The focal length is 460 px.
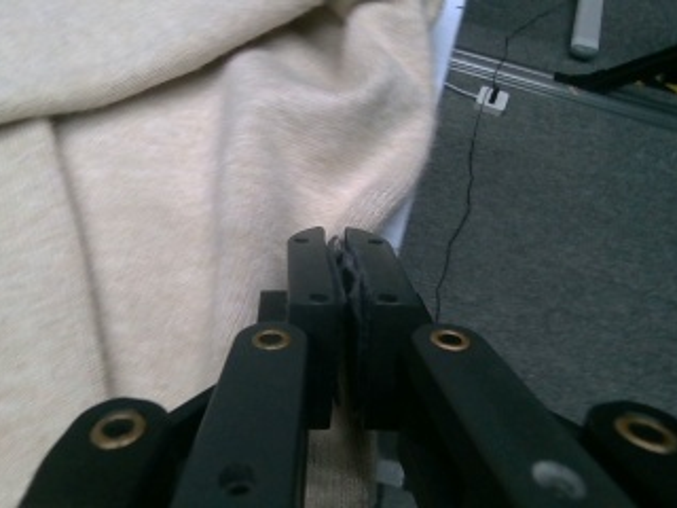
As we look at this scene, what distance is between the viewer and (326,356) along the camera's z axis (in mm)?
82

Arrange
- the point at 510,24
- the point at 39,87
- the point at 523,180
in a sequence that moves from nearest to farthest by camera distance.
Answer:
the point at 39,87
the point at 523,180
the point at 510,24

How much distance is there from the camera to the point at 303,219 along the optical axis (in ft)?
0.470

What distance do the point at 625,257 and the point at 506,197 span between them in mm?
258

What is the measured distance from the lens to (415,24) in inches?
7.38

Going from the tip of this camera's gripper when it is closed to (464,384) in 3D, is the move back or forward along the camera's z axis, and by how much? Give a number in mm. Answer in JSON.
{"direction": "back", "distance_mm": 49}

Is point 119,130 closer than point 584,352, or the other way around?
point 119,130

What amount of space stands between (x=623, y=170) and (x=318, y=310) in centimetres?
123.6

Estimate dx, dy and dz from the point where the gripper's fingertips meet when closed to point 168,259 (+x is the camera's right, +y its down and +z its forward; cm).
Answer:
(-5.8, -0.5, 4.4)

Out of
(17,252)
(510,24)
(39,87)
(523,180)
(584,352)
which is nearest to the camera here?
(17,252)

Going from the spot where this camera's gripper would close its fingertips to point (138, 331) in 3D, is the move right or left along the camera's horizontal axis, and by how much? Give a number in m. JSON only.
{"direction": "left", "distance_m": 0.061}

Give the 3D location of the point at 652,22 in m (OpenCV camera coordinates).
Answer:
(0.922, -0.684, 1.436)

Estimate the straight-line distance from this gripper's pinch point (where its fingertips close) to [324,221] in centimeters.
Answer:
3.4

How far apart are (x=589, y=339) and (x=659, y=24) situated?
1104 millimetres

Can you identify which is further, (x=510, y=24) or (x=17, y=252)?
(x=510, y=24)

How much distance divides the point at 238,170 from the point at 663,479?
0.401ft

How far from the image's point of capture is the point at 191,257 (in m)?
0.156

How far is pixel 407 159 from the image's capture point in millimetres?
148

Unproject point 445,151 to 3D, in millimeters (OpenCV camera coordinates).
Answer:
(246, -239, 1094)

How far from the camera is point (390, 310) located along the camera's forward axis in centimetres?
8.0

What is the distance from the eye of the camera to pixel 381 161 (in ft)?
0.495

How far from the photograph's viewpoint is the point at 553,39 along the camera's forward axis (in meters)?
1.351

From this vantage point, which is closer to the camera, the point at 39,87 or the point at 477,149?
the point at 39,87

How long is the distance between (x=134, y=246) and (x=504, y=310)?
845mm

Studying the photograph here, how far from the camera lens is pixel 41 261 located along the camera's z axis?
0.147 m

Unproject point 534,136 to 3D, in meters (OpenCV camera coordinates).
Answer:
(0.465, -0.281, 1.142)

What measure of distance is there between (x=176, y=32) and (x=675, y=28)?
1723mm
